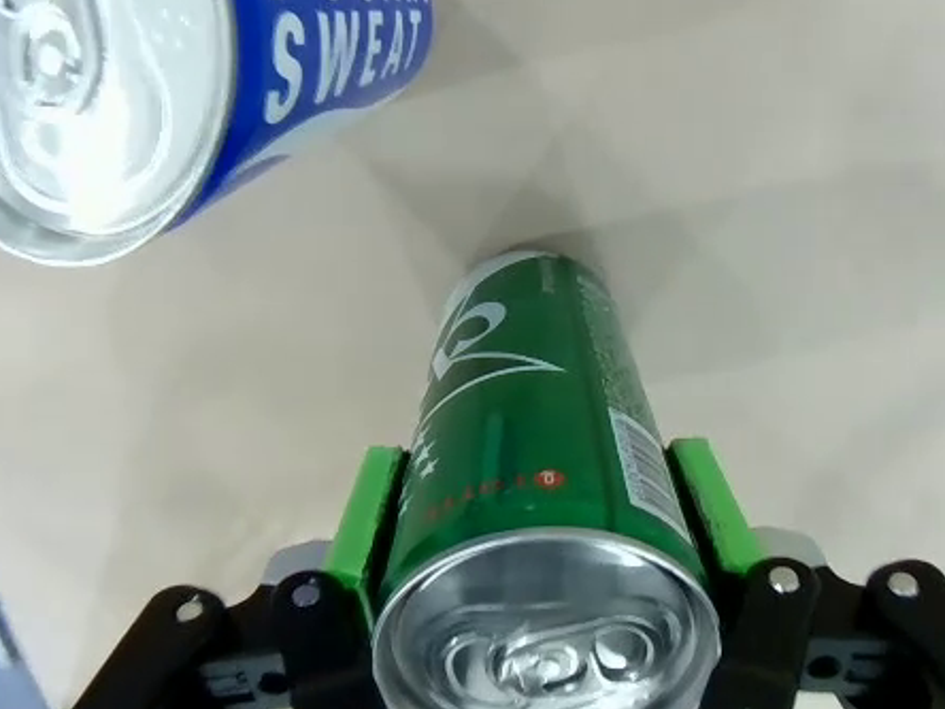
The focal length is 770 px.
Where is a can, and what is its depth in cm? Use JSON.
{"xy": [550, 616], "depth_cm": 10.0}
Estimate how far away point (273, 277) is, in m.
0.224
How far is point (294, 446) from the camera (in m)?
0.245
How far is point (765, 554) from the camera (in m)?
0.109
